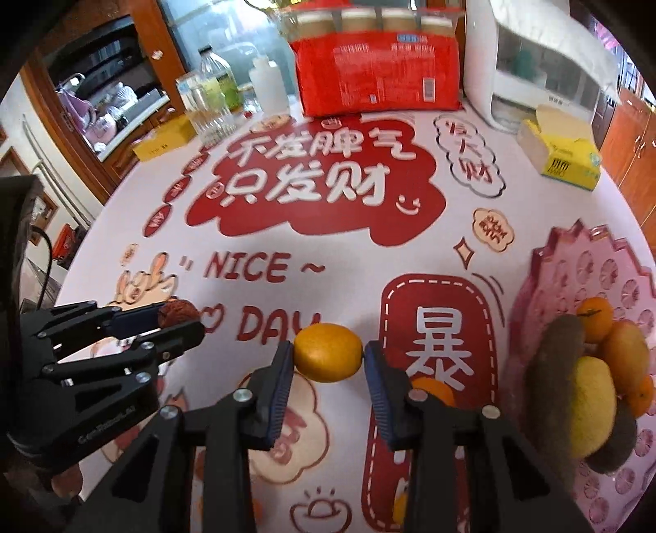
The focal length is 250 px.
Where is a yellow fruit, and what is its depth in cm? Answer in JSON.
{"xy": [326, 350], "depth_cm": 11.4}
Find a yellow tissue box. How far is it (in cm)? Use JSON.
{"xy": [174, 134], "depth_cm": 40.7}
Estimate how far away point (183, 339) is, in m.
0.133
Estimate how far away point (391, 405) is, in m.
0.076
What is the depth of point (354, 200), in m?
0.252
